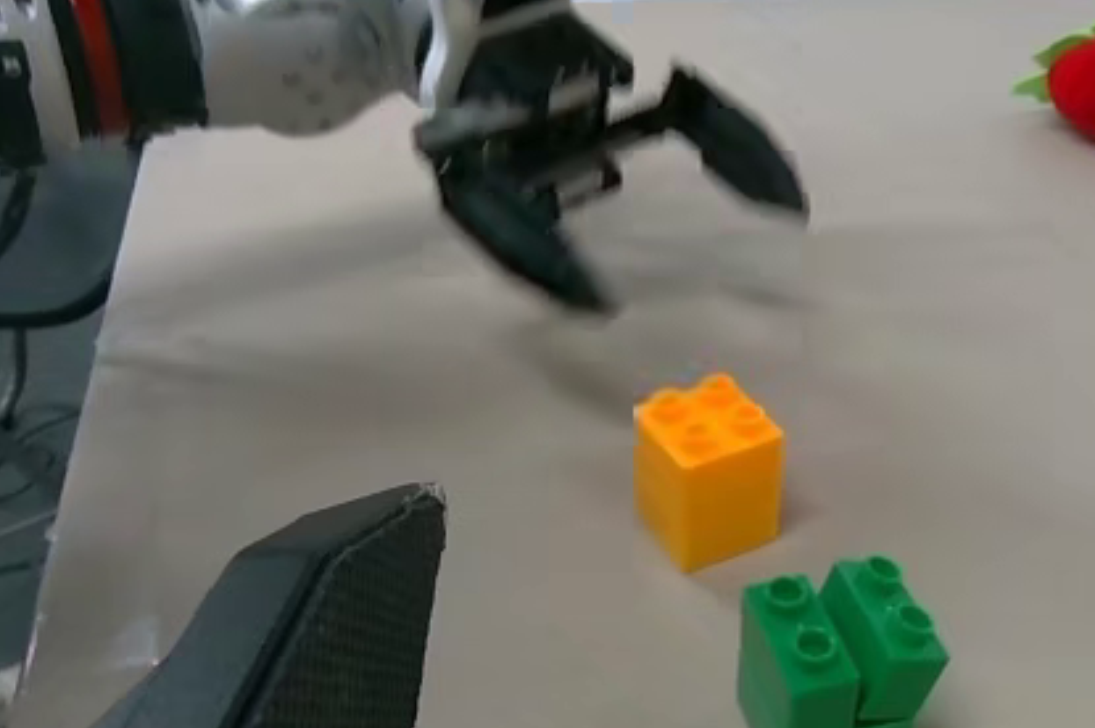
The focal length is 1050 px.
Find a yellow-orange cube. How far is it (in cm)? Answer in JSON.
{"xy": [711, 468], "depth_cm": 26.6}
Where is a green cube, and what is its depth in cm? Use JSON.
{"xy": [843, 671], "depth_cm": 20.6}
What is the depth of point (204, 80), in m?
0.34
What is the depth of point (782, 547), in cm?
29.1
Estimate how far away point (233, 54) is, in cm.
33.4
